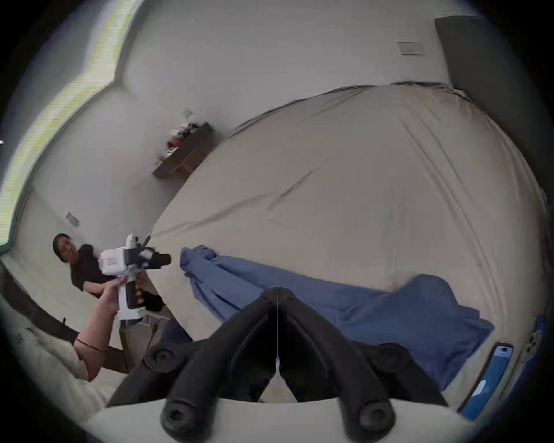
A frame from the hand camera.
- the spot at pixel (341, 240) depth: 30 centimetres
- farther from lens, the spot at pixel (168, 175) or the shirt at (344, 303): the spot at pixel (168, 175)
- more distant: the spot at pixel (290, 199) or the spot at pixel (177, 93): the spot at pixel (177, 93)
- distance the shirt at (344, 303) to the spot at pixel (341, 240): 12 centimetres
- line length the spot at pixel (168, 175) to the spot at pixel (270, 217): 234 centimetres
- the spot at pixel (290, 199) distance from the spot at pixel (177, 93): 194 centimetres
- camera depth of the spot at pixel (393, 237): 24 centimetres
- the spot at pixel (396, 233) camera depth: 25 centimetres
